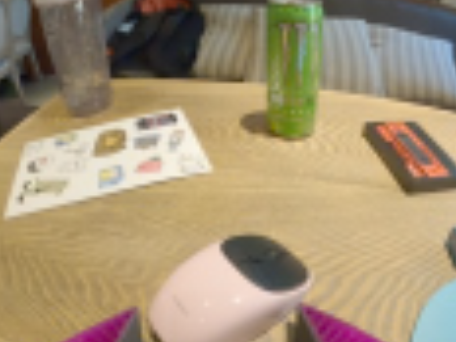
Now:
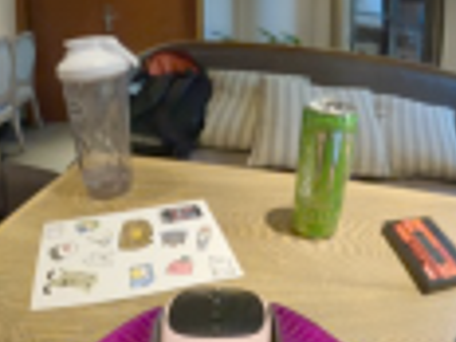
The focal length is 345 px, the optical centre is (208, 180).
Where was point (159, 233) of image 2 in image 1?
[132, 139]
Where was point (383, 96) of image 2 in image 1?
[378, 26]
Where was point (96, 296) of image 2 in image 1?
[66, 198]
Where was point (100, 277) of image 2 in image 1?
[71, 181]
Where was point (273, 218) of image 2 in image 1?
[248, 121]
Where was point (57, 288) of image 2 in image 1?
[30, 196]
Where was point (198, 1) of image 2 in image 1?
out of view
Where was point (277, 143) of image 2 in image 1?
hidden
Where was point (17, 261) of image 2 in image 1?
out of view
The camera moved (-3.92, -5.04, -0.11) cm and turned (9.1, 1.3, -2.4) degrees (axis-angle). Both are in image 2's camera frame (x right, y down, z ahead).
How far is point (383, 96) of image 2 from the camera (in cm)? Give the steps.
Match in image 1: (378, 26)
Lens distortion: too large to triangulate
Depth ≈ 121.1 cm
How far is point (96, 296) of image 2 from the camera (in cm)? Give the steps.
Match in image 1: (66, 198)
Lens distortion: too large to triangulate
Depth ≈ 30.8 cm
